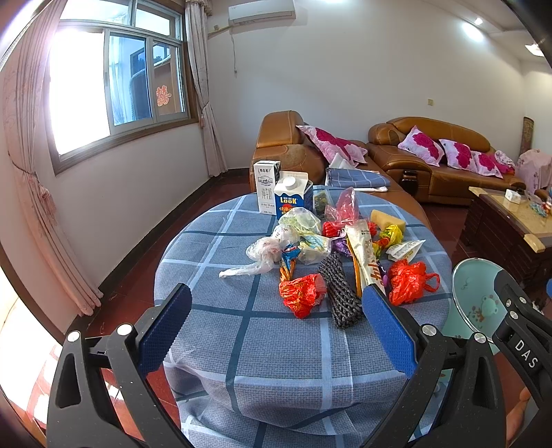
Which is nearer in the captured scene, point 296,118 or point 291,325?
point 291,325

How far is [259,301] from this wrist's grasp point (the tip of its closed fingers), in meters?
0.190

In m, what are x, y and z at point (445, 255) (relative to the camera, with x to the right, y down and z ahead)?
(0.330, 0.057, 0.316)

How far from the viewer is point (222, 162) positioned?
2642mm

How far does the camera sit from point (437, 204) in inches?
68.84

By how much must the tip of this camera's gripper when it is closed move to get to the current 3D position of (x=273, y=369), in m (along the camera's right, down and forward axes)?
(-0.004, 0.125, 0.068)

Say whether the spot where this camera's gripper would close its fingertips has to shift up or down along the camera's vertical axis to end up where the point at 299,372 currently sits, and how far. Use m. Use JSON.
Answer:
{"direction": "down", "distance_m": 0.125}

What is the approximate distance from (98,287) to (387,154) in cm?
257.6

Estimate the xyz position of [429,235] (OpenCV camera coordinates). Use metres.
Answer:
(0.335, 0.020, 0.378)

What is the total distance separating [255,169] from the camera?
49.1 centimetres

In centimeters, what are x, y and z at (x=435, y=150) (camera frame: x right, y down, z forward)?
(170.3, -81.2, 170.4)

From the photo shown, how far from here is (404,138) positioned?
6.311ft

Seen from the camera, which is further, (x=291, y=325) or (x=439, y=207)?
(x=439, y=207)

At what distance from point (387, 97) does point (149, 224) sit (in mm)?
2983

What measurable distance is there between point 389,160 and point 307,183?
1.586 meters

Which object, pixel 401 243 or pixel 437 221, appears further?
pixel 437 221

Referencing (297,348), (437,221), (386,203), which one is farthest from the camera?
(437,221)

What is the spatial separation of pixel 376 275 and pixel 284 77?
2.666 meters

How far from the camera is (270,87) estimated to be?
2230 millimetres

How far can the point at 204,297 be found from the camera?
30.7cm

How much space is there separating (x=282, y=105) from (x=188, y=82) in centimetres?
118.6

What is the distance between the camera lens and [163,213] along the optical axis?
172.5 cm

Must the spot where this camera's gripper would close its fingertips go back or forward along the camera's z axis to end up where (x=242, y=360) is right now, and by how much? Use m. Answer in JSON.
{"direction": "forward", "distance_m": 0.081}

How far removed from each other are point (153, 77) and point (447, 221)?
3.037 m

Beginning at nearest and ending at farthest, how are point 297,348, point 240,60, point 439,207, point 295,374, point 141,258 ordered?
point 295,374, point 297,348, point 141,258, point 439,207, point 240,60

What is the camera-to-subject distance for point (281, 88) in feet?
7.302

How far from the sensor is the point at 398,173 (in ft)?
5.360
